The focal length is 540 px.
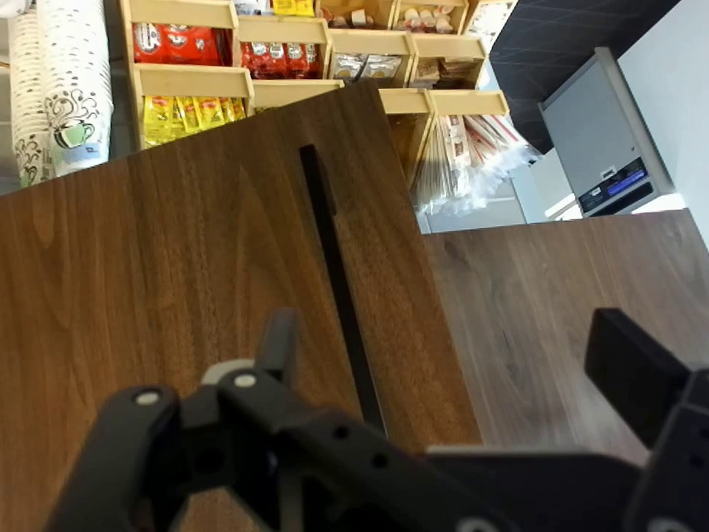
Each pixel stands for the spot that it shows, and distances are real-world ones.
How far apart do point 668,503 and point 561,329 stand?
0.64 m

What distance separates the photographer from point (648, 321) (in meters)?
0.73

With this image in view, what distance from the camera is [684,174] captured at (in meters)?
2.46

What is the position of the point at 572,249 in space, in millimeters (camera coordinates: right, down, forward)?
(289, -22, 731)

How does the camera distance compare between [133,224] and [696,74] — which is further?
[696,74]

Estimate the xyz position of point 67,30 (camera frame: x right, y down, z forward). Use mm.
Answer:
(-406, -333, 756)

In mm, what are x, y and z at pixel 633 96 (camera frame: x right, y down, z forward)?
(1392, -849, 2758)

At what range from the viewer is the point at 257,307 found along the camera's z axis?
0.31m

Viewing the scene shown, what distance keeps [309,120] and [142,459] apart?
278mm

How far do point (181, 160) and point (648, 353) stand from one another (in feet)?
0.96

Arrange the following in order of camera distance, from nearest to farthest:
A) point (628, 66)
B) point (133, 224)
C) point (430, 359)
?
1. point (430, 359)
2. point (133, 224)
3. point (628, 66)

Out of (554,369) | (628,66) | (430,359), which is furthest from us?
(628,66)

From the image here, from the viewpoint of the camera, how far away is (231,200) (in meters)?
0.33

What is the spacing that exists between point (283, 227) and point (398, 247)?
0.07m

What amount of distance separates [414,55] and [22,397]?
35.80 inches

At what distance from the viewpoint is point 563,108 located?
3.19m

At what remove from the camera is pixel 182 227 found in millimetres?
330

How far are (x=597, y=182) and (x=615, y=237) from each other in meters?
2.38

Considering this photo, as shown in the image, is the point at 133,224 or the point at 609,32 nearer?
the point at 133,224

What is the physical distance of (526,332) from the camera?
0.66 meters

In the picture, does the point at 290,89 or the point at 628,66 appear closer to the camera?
the point at 290,89

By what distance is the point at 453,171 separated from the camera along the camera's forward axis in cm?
98.6

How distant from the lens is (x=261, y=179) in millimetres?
332
